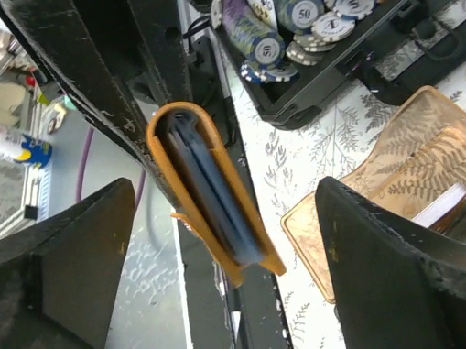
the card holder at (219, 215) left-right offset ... Left 2 mm
